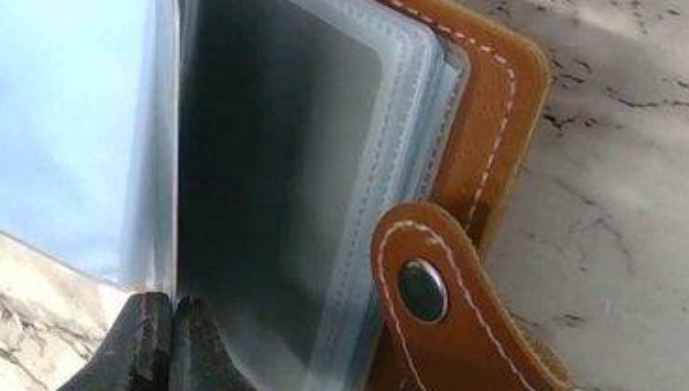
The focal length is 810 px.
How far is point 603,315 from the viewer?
146 mm

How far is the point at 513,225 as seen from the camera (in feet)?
0.489

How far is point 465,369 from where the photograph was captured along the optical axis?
12.2cm

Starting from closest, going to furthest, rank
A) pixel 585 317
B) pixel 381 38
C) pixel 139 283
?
1. pixel 381 38
2. pixel 585 317
3. pixel 139 283

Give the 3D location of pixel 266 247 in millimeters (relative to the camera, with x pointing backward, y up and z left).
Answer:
(-158, -10, 16)

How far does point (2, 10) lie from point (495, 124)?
0.108 meters

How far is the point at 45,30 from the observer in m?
0.166

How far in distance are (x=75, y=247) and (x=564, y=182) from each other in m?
0.114

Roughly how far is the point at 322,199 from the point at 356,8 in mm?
34

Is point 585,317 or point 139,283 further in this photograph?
point 139,283

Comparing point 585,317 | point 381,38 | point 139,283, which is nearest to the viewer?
point 381,38

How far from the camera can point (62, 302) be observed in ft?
0.770

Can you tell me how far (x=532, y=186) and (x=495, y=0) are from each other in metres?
0.032

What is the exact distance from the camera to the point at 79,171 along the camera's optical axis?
7.10 inches

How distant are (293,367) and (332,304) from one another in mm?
19

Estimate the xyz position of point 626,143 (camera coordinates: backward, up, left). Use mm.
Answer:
(-134, 8, -43)

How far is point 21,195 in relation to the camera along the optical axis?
0.626 feet

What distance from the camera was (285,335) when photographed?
0.159m

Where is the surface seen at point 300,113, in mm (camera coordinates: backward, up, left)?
(-143, 14, 8)

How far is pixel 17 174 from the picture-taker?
0.188 metres

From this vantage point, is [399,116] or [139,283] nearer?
[399,116]

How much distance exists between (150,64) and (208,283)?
4.8 cm
